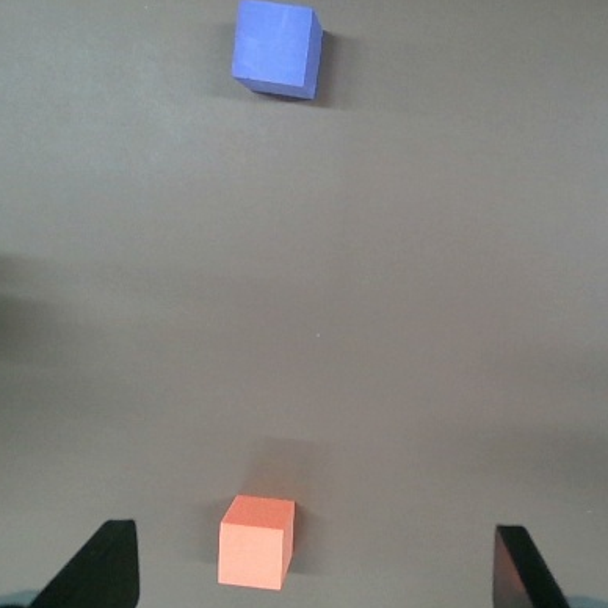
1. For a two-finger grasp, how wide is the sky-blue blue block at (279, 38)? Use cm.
It measures about 6.9 cm.
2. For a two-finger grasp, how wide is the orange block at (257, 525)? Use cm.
It measures about 6.9 cm.
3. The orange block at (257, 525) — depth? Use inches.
The orange block at (257, 525) sits about 22.5 in away.
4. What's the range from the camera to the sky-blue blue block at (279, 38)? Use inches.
Around 18.8 in.
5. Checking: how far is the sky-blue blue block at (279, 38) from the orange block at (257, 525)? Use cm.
That's roughly 42.9 cm.
